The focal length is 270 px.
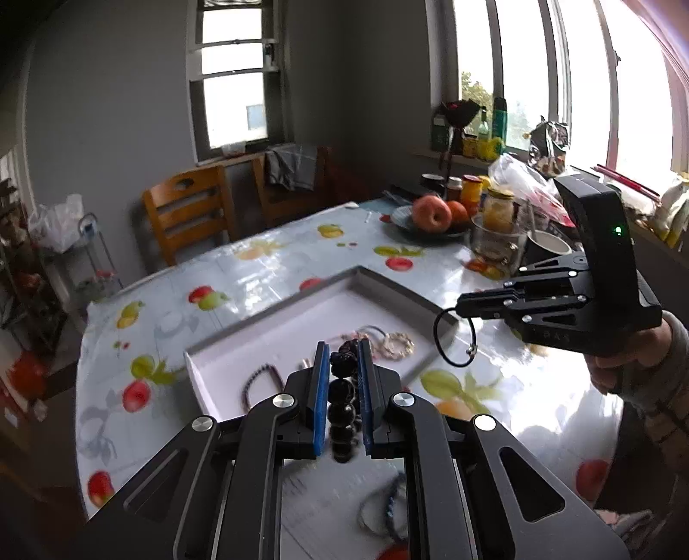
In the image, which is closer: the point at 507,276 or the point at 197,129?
the point at 507,276

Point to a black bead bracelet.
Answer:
(342,405)

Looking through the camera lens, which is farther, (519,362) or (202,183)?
(202,183)

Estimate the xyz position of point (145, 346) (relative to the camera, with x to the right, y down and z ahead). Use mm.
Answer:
(-318, 99, 328)

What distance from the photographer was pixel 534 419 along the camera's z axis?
216mm

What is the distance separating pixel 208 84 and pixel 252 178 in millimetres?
612

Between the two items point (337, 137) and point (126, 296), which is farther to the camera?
point (337, 137)

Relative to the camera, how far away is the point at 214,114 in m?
1.05

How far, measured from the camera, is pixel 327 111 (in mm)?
1296

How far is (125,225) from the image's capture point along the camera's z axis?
0.92 meters

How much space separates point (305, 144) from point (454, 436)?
5.034ft

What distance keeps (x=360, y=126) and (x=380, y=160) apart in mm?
252

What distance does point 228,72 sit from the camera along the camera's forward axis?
949 mm

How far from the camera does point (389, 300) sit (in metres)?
0.40

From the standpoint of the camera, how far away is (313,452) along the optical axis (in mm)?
66

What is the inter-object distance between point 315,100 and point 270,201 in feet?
2.17

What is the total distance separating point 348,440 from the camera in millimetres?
115

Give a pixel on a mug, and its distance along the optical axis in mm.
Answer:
(547, 246), 328 mm

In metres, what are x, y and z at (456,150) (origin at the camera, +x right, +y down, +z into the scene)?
(0.480, -0.578, 0.966)
